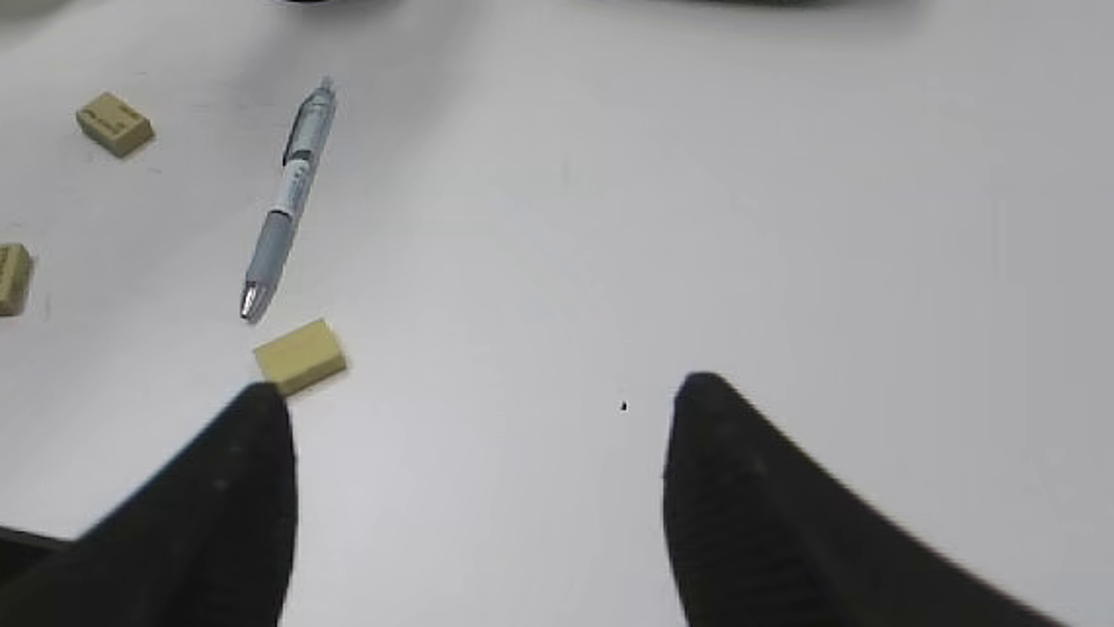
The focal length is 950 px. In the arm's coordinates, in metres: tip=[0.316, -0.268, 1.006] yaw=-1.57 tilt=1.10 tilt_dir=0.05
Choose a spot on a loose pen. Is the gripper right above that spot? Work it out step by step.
Loose pen: pixel (289, 202)
Going straight down, the gripper lands: below the picture
Gap right in the picture ~ -0.098 m
Gap up in the picture ~ 0.226 m
Picture right, in the arm's axes = (cos(yaw), sin(yaw)) = (cos(-1.57), sin(-1.57)) = (0.001, -1.000)
Picture up, in the arm's axes = (-sin(yaw), cos(yaw)) = (1.000, 0.001)
Move = gap right * picture right + gap up * picture up = -0.098 * (0.001, -1.000) + 0.226 * (1.000, 0.001) = (0.226, 0.098) m
New position = tip + move = (0.316, -0.268) + (0.226, 0.098) = (0.542, -0.170) m
Distance to move = sqrt(0.226**2 + 0.098**2) = 0.246 m
Lined up (within 0.02 m)? 0.246 >= 0.02, so no
